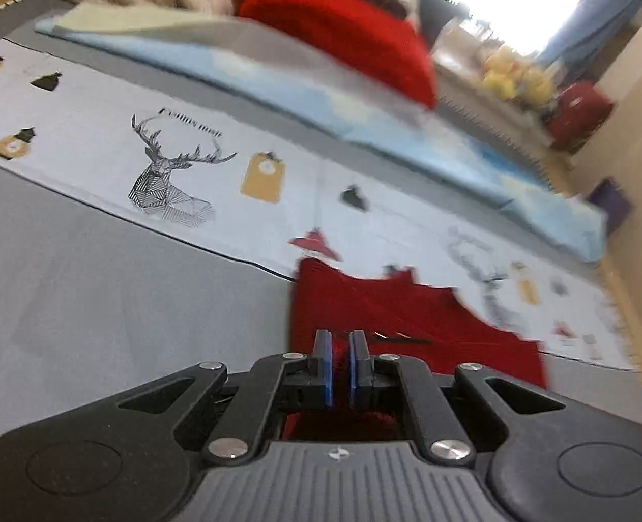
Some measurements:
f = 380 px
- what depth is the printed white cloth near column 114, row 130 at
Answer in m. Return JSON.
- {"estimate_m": 0.511}
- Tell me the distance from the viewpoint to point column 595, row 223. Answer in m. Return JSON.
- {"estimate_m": 1.065}
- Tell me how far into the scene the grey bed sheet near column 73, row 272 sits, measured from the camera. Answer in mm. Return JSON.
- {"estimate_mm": 358}
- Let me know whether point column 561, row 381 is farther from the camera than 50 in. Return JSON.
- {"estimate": false}
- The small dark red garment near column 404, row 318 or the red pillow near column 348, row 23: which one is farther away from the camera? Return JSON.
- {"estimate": "red pillow"}
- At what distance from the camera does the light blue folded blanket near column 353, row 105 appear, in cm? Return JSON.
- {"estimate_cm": 88.5}
